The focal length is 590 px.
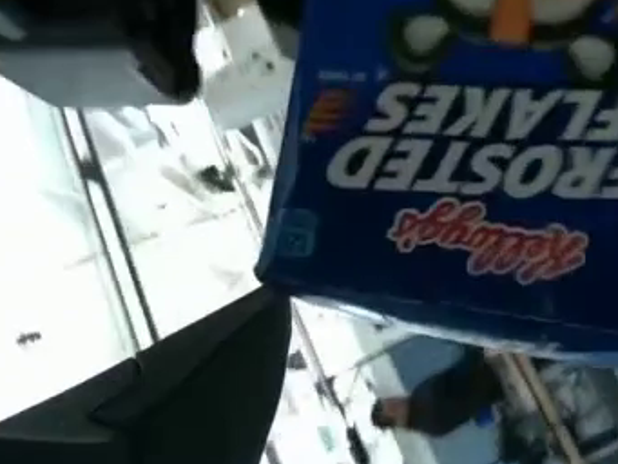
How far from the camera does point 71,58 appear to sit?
5.21 inches

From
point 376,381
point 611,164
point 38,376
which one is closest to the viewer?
point 611,164

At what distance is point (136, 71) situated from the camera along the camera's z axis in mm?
137

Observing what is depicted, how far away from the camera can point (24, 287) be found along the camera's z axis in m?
2.861

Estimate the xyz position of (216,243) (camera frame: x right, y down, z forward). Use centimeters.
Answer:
(-48.4, 6.1, 335.1)

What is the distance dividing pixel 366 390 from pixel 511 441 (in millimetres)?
794

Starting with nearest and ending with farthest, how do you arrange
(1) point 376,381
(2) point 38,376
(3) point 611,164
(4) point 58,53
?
(3) point 611,164 → (4) point 58,53 → (2) point 38,376 → (1) point 376,381

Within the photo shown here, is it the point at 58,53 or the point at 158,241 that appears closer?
the point at 58,53

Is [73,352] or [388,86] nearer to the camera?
[388,86]

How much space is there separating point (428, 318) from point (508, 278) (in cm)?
1.4

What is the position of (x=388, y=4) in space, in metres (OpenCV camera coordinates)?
(0.014, -0.040, 0.101)

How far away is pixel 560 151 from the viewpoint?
0.294ft

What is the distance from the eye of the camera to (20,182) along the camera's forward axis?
9.918 ft

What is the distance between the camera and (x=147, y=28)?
0.441 ft

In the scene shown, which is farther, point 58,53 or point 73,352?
point 73,352

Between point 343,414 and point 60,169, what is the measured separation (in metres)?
1.884

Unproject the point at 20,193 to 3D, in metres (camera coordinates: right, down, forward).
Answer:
(-1.317, -0.187, 3.004)

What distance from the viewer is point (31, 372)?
9.028 ft

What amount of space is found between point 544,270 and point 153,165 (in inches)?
133.39

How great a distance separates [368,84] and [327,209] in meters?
0.023

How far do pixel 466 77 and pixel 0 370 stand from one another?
9.721 ft

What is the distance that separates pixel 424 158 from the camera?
0.096m

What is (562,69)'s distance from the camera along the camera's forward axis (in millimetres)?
91
